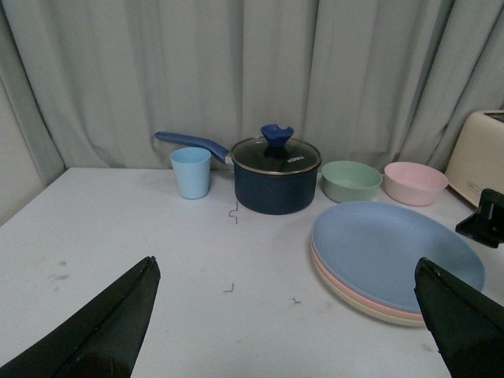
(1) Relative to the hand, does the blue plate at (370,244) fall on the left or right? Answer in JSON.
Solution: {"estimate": "right"}
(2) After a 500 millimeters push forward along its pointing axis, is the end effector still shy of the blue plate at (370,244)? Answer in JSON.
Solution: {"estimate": false}
